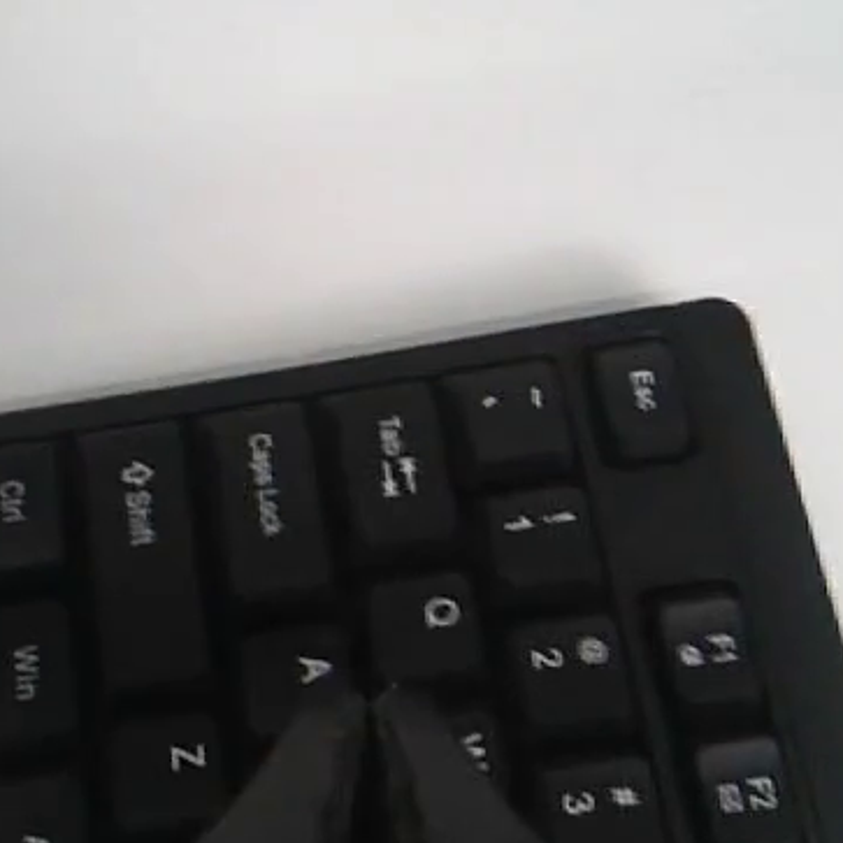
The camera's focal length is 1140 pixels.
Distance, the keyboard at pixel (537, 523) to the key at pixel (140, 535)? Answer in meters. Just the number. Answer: 0.057
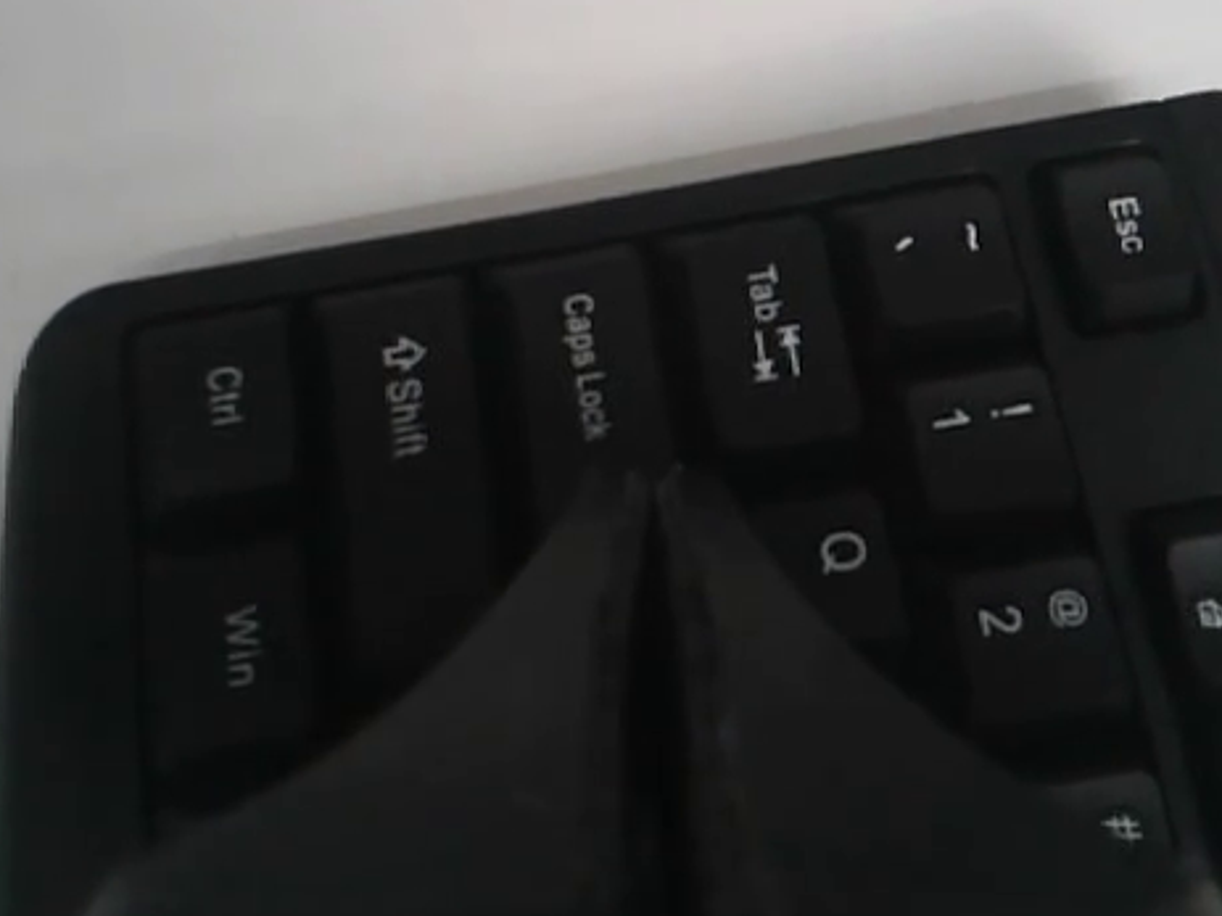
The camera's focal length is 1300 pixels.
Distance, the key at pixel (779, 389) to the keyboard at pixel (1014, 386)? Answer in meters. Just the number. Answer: 0.023
